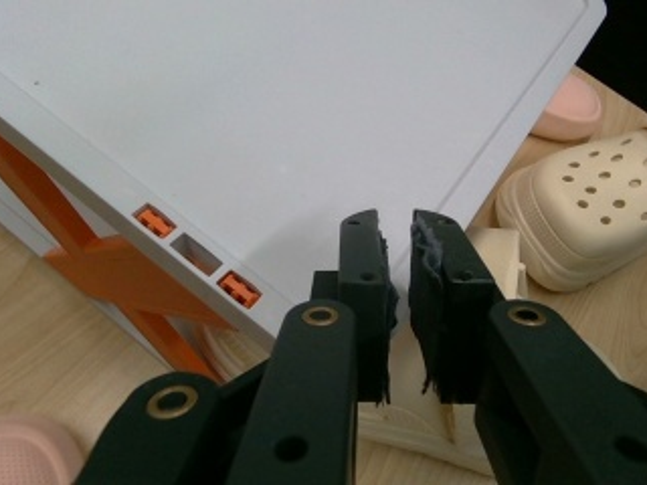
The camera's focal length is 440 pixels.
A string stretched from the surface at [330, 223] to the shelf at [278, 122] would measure 3.7 cm.
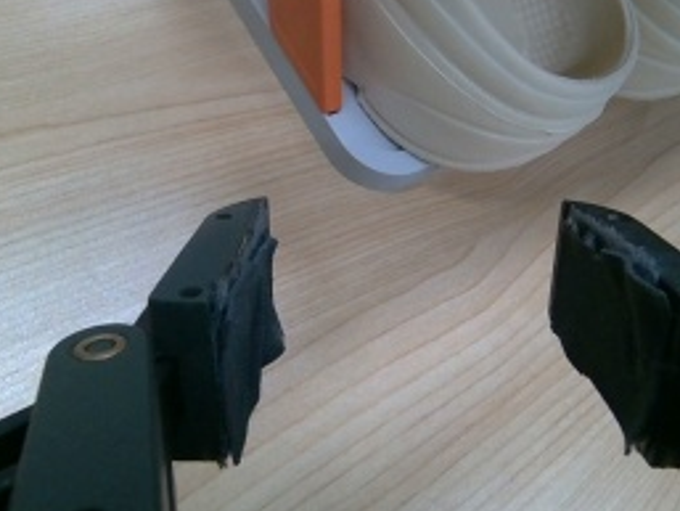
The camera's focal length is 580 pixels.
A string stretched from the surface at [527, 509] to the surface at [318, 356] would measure 8.3 cm.
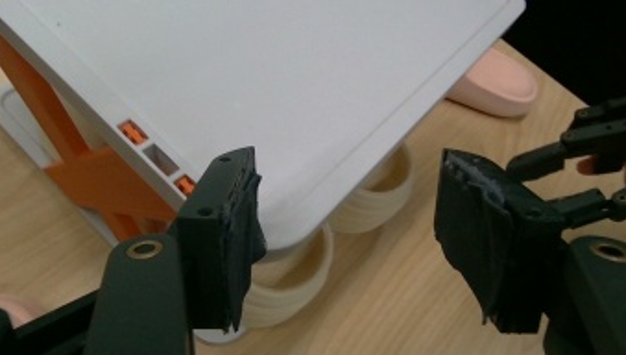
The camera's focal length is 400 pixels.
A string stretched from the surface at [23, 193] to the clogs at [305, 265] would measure 20.2 cm.
